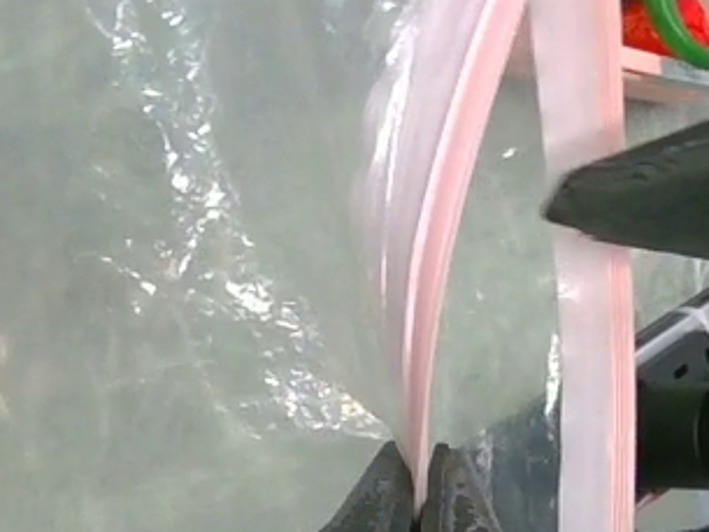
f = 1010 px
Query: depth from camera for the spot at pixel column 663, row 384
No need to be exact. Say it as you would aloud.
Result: fifty-seven centimetres
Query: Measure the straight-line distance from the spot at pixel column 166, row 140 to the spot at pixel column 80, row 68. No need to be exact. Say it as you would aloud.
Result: four centimetres
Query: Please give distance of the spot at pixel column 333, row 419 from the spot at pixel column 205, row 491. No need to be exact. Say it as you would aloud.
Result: seven centimetres
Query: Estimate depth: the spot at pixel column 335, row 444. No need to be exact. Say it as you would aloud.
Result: forty-six centimetres
